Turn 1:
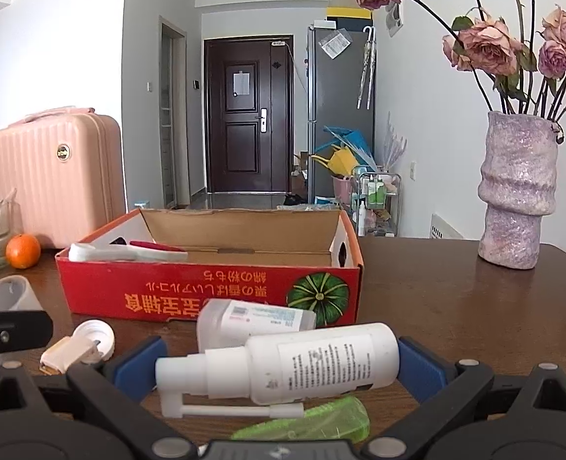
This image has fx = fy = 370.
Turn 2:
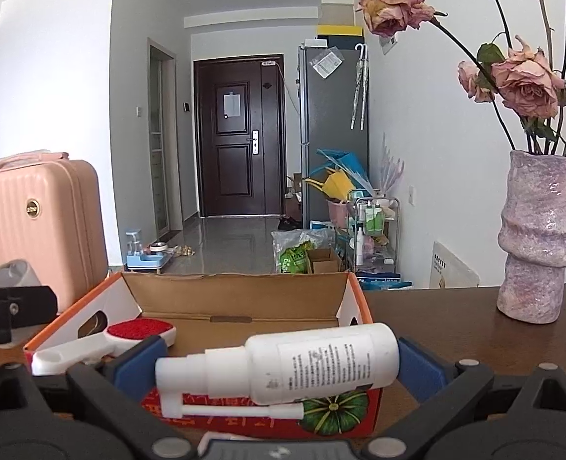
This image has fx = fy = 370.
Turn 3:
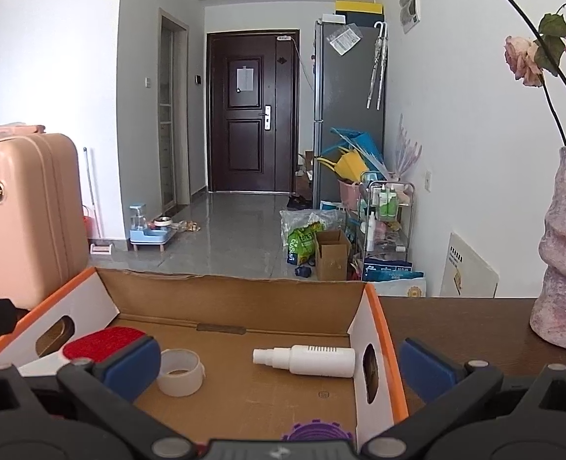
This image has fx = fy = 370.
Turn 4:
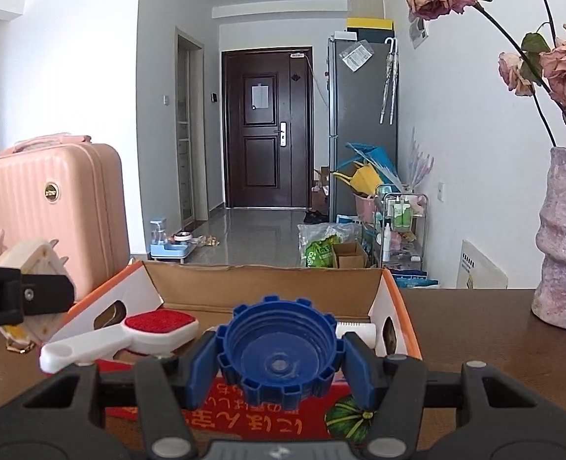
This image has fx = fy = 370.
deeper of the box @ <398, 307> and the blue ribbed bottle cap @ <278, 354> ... the box
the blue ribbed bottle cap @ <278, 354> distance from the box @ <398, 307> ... 0.23 meters
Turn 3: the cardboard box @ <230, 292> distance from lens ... 0.39 meters
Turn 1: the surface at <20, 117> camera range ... 2.56 meters
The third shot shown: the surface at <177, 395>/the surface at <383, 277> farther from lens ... the surface at <383, 277>
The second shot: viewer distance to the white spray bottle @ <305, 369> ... 0.12 meters
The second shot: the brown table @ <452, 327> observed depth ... 0.45 meters
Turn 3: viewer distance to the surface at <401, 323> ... 0.43 meters
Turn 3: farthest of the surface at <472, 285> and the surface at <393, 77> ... the surface at <393, 77>
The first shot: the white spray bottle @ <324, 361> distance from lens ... 0.12 meters
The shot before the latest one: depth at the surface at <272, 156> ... 4.58 meters
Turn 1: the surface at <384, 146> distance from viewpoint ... 2.50 meters
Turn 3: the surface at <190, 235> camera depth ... 3.13 meters
